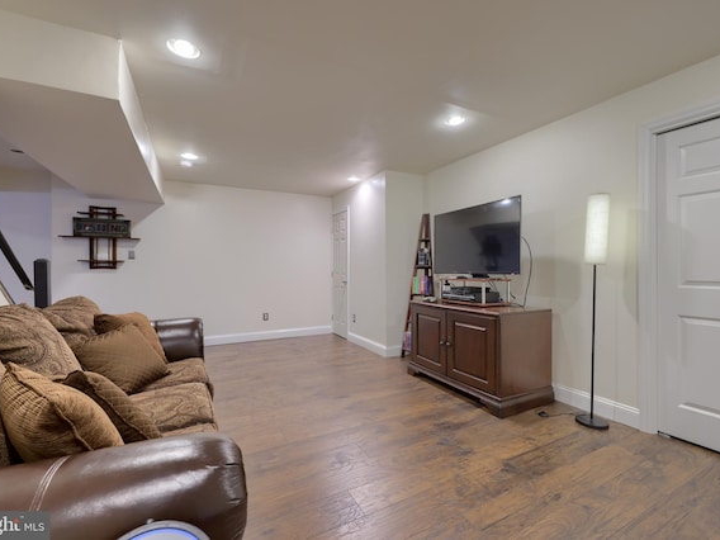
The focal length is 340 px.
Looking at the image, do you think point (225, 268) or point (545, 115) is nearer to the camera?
point (545, 115)

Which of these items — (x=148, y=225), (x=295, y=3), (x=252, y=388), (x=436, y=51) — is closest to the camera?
(x=295, y=3)

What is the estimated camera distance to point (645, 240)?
2152 mm

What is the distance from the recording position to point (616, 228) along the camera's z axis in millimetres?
2325

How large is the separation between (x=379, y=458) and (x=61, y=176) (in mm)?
3843

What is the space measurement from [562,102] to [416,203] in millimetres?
2048

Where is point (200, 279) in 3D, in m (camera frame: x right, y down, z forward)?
(-2.25, 0.14, 4.82)

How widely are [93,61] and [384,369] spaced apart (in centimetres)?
329

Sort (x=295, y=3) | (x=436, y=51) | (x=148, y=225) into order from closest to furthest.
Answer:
(x=295, y=3)
(x=436, y=51)
(x=148, y=225)

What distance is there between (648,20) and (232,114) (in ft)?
8.64

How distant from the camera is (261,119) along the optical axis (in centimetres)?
275

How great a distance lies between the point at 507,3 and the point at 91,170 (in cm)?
352

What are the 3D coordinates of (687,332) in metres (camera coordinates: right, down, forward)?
(2.05, 0.39, 2.05)

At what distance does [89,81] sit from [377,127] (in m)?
1.93

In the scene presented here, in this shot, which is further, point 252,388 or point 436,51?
point 252,388

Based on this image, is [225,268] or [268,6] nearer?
[268,6]

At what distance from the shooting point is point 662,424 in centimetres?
212

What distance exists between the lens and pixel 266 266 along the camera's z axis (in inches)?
205

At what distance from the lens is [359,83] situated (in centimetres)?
221

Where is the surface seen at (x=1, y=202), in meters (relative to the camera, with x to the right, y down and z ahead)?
(-4.43, -0.84, 4.27)

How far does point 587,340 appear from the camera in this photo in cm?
251

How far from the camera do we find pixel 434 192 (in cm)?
412

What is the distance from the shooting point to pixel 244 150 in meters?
3.45
